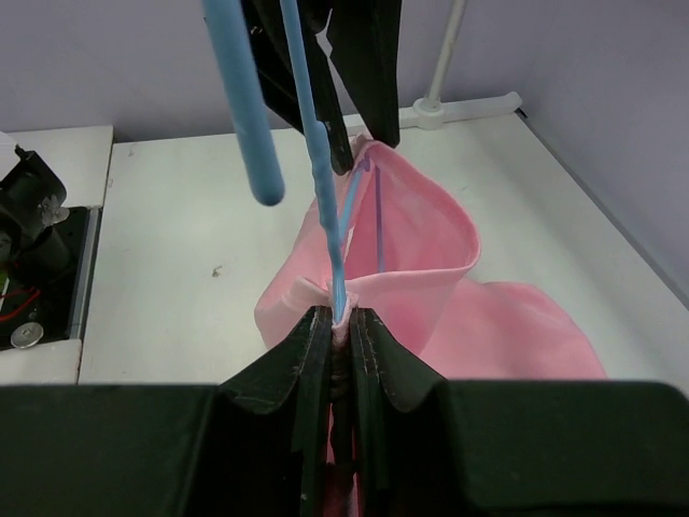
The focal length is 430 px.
From where this photo was taken, how far away is pixel (466, 466) (centimetres)? Leave out the unit. 3.0
From where this photo was taken, how far away is pixel (454, 77) (centimetres)? Leave out the unit. 76.4
From where this photo was taken, how far away is pixel (572, 178) (centimetres)? Leave out the unit. 67.9
From where this photo was taken, how far away is pixel (376, 233) (centimetres)? Leave out the unit. 25.2
From where this photo was taken, how far away is pixel (309, 408) (centimetres)? Leave out the unit. 7.4
From where this photo was taken, how far away is pixel (526, 138) (centimetres)? Leave out the unit. 74.4
Give an estimate of the distance between pixel (376, 233) and pixel (572, 178). Answer in centimetres. Leave out the unit. 56.5
What's the distance from my viewpoint to pixel (615, 306) (centimetres)? Leave out the unit. 51.8
